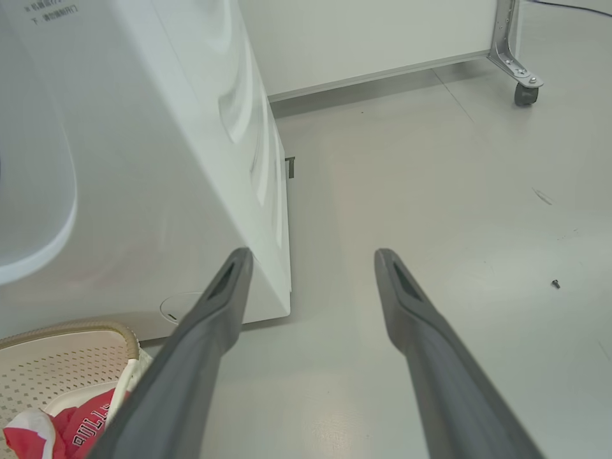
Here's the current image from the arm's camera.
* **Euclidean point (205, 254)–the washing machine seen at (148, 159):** 11.7 cm
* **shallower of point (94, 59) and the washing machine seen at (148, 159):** point (94, 59)
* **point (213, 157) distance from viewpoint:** 25.7 cm
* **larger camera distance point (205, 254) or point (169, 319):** point (169, 319)
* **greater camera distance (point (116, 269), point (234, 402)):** point (234, 402)
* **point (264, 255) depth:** 35.9 cm
